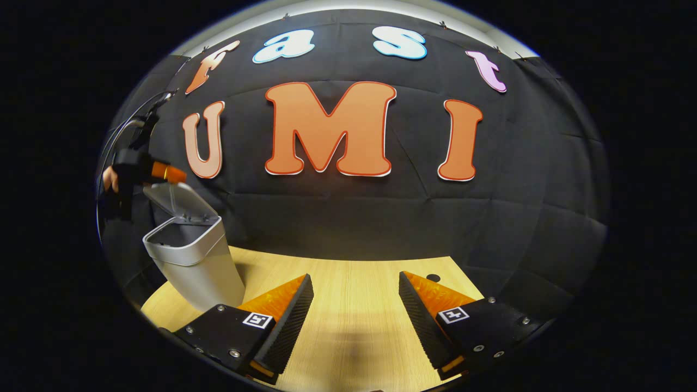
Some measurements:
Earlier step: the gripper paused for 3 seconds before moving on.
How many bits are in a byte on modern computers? Eight bits
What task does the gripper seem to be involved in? Unclear, perhaps using the bin
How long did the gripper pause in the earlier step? 3 seconds
Which one is less deep in the scene, the worktop at (354, 326) or the surface at (342, 192)? The worktop at (354, 326).
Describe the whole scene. A fisheye view shows two black and orange gripper fingers over a light wooden table, with a grey bin on the left. Behind the table is a black cloth backdrop with large colourful letters reading "Fast UMI". A shiny curved surface at the far left shows a reflection.
what is distance of the surface at (259, 187) to the camera Approximately 54.7 cm.
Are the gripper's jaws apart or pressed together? The jaws are apart, with nothing held between them.
